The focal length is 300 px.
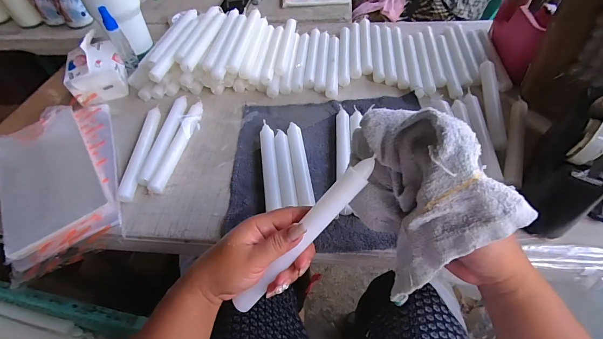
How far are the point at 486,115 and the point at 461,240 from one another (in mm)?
353

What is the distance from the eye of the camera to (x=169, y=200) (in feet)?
1.463

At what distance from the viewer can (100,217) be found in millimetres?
423

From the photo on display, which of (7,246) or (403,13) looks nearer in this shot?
(7,246)

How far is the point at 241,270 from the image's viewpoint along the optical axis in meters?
0.270

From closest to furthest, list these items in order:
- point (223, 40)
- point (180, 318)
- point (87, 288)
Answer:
point (180, 318), point (223, 40), point (87, 288)

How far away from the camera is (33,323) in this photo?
0.597 m

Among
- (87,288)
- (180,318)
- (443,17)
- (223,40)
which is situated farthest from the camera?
(443,17)

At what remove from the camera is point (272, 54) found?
61.3 centimetres

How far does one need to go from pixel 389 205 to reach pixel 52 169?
50.5 centimetres

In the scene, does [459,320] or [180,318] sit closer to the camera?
[180,318]

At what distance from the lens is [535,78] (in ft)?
1.703

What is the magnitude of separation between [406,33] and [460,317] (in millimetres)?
565

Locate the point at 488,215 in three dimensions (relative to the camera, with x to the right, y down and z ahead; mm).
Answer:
(137, 34, 223)

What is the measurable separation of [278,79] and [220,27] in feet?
0.570

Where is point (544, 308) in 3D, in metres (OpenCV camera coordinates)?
(0.190, 0.109, 0.238)

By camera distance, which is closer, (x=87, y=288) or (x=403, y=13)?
(x=87, y=288)

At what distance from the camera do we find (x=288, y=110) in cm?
55.3

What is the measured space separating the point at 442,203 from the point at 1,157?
64.7 cm

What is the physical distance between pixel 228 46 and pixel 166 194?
31.1 cm

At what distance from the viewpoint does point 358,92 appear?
1.913 feet

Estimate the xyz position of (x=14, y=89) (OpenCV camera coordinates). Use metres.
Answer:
(-1.115, -0.310, 1.185)

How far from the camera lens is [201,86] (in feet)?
1.961
